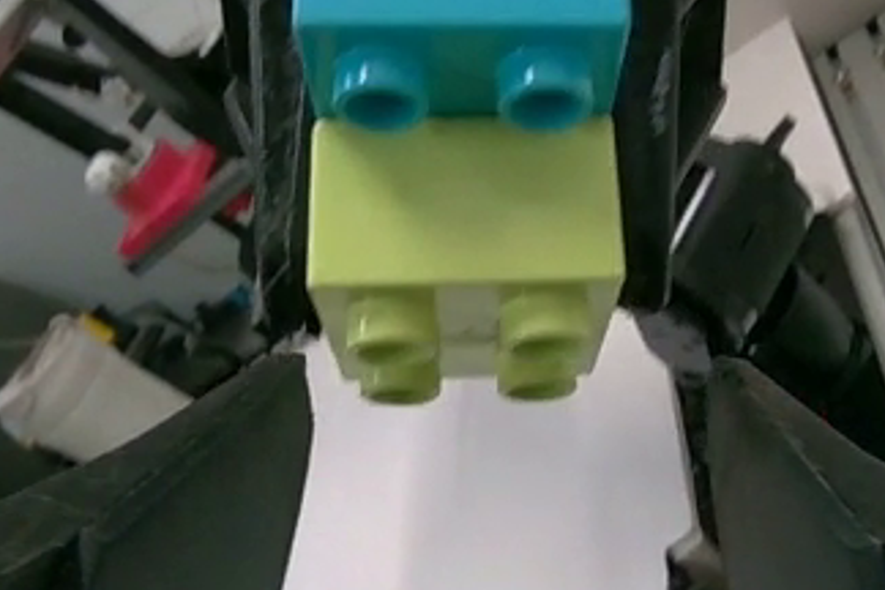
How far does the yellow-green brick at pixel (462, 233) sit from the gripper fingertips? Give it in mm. 47 millimetres.
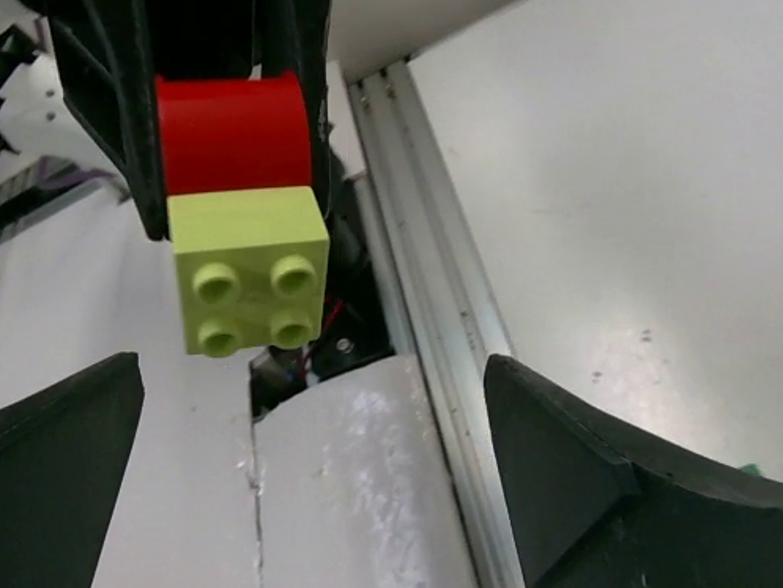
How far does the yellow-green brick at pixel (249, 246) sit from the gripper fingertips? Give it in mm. 39 millimetres.
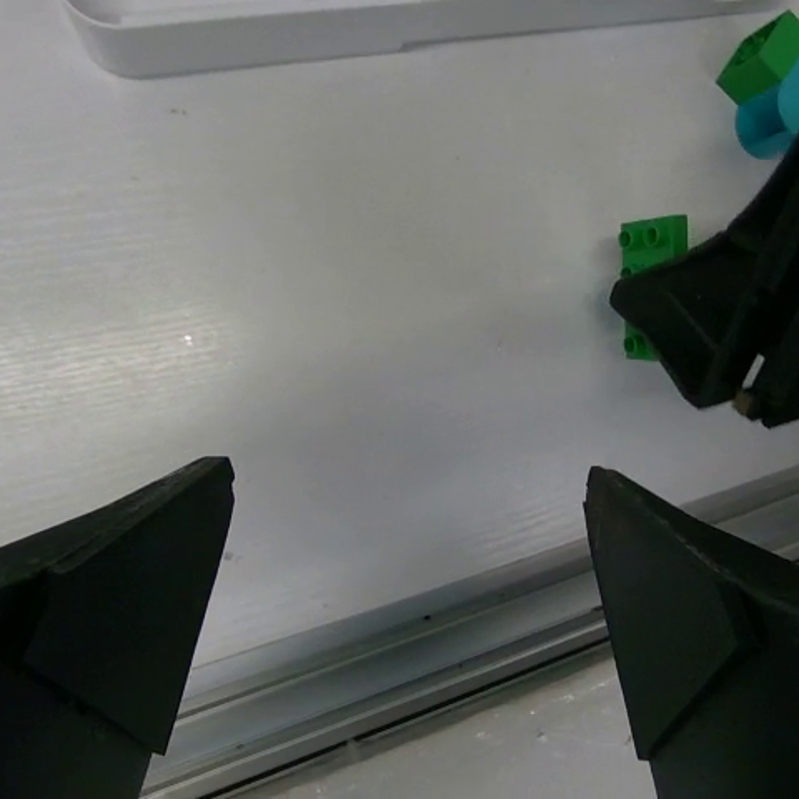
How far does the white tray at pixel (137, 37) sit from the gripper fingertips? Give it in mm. 210 millimetres.
